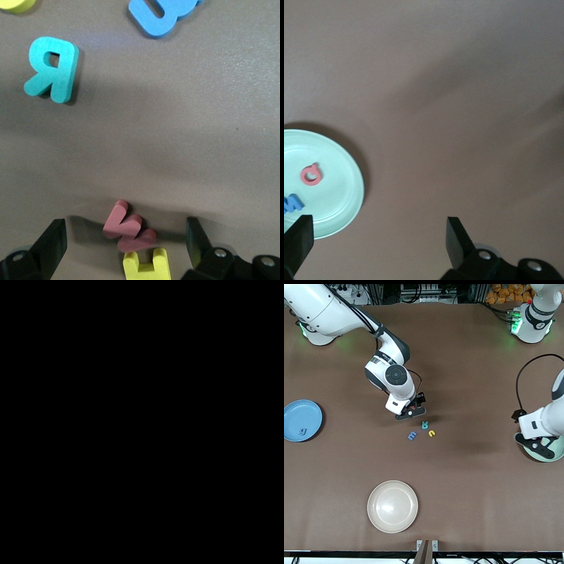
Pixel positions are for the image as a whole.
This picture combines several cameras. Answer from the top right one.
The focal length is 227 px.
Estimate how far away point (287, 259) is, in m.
0.12
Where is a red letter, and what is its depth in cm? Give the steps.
Pixel: (311, 173)
Opposite edges: (306, 166), (315, 184)
Apparent size = sqrt((315 - 306)**2 + (184 - 166)**2) = 20 px
Real size ~ 3.4 cm
Distance from the camera = focal length * real size / apparent size = 227 * 3.4 / 20 = 38.6 cm
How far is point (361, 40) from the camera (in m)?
0.31
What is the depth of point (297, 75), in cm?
31.9
